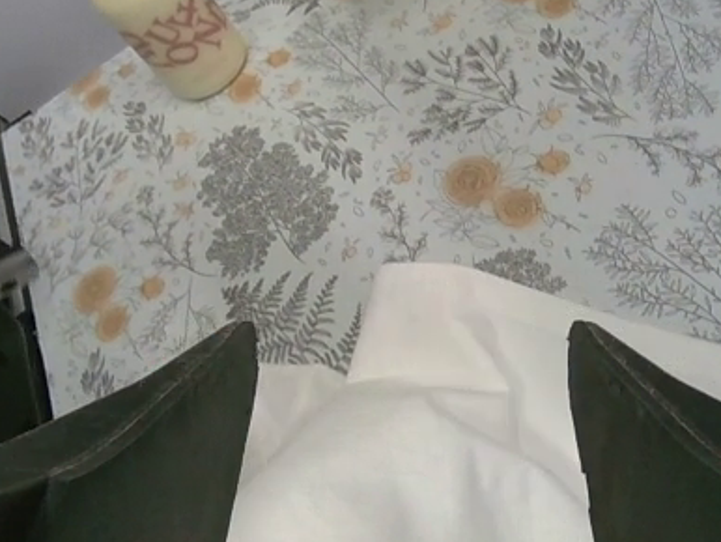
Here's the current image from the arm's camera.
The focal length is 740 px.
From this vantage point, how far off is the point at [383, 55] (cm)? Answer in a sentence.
In this image, the depth of the point at [383, 55] is roughly 57.5 cm.
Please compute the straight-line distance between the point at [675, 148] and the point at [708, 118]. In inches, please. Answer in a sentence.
A straight line from the point at [675, 148] to the point at [708, 118] would be 1.1 in long.
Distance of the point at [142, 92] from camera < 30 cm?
No.
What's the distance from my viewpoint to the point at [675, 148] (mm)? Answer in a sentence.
In camera coordinates, the point at [675, 148] has a depth of 433 mm.
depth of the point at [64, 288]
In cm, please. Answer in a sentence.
Seen from the camera, the point at [64, 288] lies at a depth of 59.6 cm.
